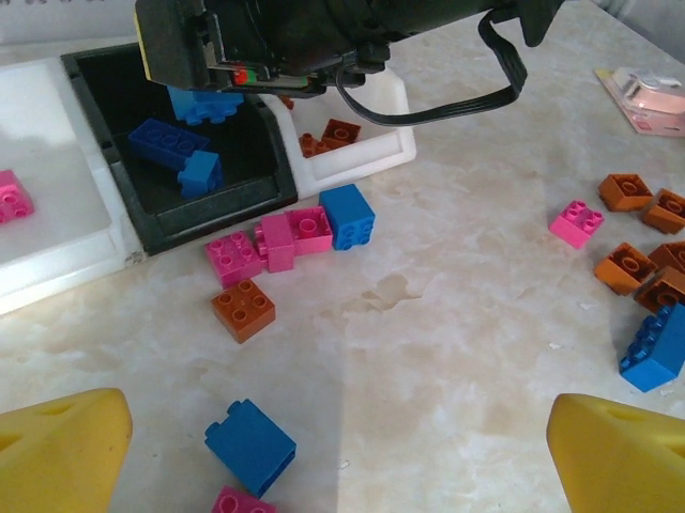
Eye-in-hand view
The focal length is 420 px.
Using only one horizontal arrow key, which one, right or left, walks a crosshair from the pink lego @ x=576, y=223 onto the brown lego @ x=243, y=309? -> left
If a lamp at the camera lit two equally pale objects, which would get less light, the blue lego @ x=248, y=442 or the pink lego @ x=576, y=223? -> the pink lego
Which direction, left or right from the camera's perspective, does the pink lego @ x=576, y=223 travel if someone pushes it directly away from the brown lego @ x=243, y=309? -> right
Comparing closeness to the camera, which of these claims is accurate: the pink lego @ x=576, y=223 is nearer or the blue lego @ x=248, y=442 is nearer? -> the blue lego is nearer
